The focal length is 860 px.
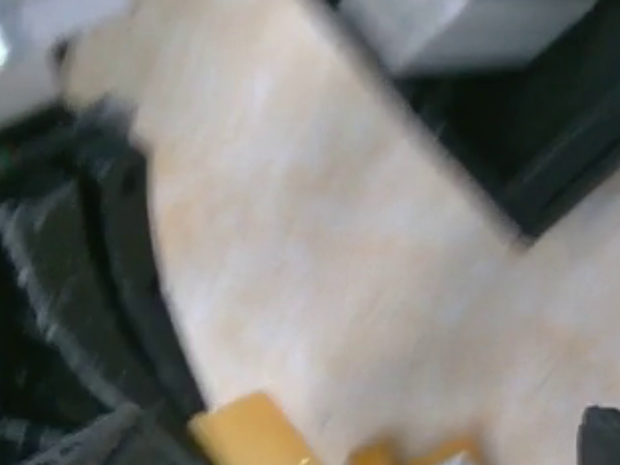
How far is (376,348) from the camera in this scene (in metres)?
0.423

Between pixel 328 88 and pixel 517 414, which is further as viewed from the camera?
pixel 328 88

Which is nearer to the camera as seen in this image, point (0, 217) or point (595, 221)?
point (0, 217)

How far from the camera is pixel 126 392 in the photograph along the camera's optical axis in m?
0.229

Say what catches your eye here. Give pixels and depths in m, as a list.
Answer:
- black tray (587, 120): 0.353 m

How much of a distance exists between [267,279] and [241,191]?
0.058m

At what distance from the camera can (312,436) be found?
1.403ft

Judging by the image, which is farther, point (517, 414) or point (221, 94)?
point (221, 94)

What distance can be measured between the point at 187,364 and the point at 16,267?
0.061m

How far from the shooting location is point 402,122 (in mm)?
456

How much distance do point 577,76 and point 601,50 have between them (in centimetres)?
1.6

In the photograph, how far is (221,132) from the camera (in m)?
0.522

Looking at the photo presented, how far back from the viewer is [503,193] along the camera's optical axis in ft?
1.180

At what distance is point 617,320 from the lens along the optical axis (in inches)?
14.33

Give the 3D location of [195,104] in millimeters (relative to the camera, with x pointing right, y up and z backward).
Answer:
(-68, 77, -541)

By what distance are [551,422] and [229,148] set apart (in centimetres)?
25.1

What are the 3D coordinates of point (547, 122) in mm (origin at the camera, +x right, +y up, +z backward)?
(114, 53, -409)

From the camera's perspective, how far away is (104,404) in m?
0.238
